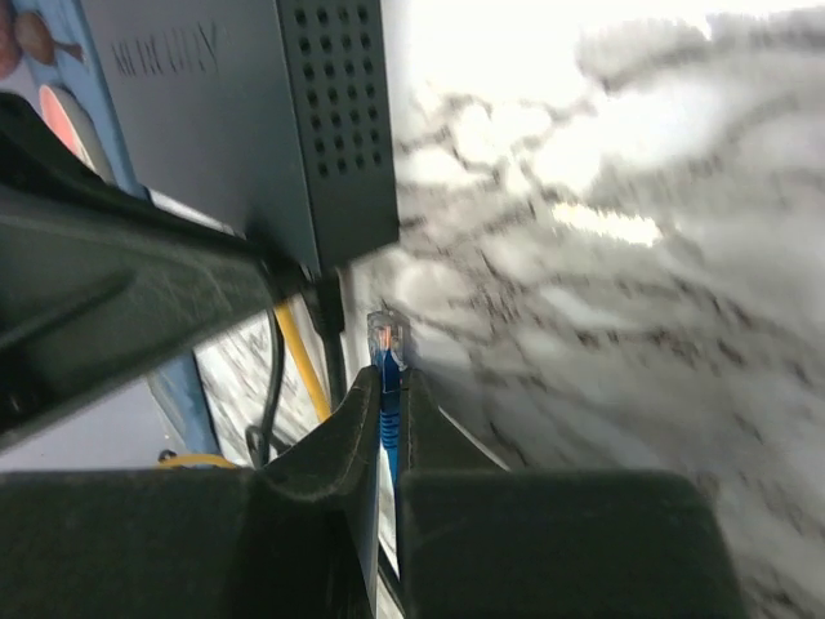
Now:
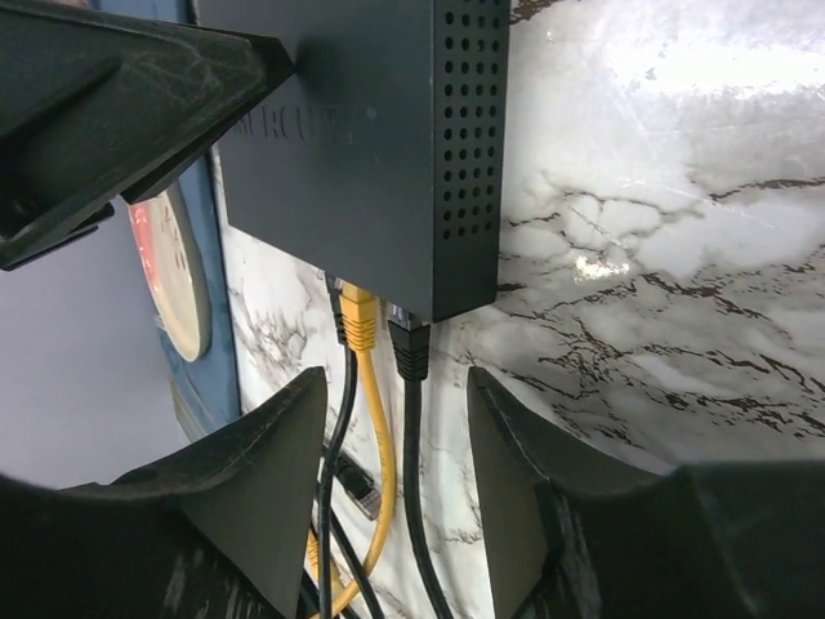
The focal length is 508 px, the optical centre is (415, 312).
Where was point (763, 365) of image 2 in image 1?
[673, 288]
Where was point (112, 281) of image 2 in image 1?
hidden
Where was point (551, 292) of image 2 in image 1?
[452, 225]
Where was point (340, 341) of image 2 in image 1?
hidden
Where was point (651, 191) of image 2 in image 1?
[539, 87]
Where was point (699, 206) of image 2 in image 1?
[591, 98]
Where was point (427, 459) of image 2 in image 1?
hidden
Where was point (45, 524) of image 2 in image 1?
on the gripper
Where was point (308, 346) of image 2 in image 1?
hidden
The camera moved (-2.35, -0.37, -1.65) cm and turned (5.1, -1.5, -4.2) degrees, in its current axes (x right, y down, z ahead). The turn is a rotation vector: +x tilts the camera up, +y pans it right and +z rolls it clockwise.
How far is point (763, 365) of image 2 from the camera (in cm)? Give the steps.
Same point in image 1: (673, 288)
Lens distortion: small
Corrected for the turn = (673, 288) rotated by (-5.1, 1.5, 4.2) degrees = (690, 353)
Disparity in x = 690 − 763 = -73 px
Pixels from centre = 690 − 415 = 275 px
Depth = (focal length × move right − pixels from centre × move ahead) ÷ disparity = (508 × (-2.35) − 275 × (-1.65)) ÷ (-73) = (-1193.8 − (-453.75)) ÷ (-73) = -740.05 ÷ (-73) = 10.1 cm
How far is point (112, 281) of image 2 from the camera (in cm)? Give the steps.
Same point in image 1: hidden, so can't triangulate
Estimated depth ≈ 59.0 cm
